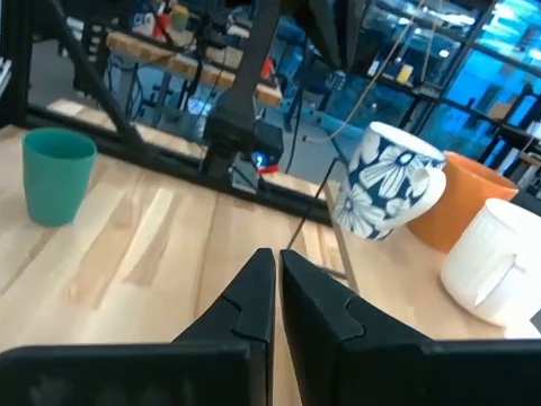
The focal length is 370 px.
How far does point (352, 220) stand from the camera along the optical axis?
1.314ft

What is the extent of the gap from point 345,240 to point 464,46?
16.776 ft

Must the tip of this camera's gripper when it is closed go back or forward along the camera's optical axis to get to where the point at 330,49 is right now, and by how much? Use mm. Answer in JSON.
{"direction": "forward", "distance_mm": 204}

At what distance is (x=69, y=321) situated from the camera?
0.34 meters

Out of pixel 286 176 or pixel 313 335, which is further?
pixel 286 176

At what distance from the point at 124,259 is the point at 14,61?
38.1 centimetres

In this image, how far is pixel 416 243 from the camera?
0.43m

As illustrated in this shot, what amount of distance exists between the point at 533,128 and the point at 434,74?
1.38 meters

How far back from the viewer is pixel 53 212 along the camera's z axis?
1.388 ft

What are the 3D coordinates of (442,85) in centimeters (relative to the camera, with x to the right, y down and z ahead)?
(212.8, -146.3, 464.0)

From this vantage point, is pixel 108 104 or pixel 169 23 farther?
pixel 169 23

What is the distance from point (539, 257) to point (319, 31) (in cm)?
25.2

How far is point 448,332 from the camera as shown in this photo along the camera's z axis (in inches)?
12.08

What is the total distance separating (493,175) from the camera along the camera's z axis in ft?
1.48

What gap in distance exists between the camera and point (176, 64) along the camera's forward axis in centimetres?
153.1

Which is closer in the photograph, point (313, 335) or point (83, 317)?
point (313, 335)

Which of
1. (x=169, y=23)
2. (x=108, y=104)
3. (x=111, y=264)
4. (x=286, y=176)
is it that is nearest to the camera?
(x=111, y=264)

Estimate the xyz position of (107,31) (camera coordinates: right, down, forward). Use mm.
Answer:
(-700, -739, 1521)

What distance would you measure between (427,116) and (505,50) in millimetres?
1168

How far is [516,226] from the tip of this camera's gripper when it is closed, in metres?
0.28

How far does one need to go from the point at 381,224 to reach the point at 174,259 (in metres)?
0.26

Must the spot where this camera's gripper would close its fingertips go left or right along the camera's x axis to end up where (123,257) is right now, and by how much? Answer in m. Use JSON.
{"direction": "left", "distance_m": 0.185}

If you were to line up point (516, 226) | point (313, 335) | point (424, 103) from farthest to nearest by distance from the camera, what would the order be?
point (424, 103)
point (516, 226)
point (313, 335)

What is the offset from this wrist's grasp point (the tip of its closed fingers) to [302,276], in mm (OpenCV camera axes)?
(3, -1, -24)

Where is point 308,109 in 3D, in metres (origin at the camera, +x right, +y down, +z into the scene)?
(0.463, -1.156, 4.581)

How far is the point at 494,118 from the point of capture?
4.44 meters

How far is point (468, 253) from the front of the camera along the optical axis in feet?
1.10
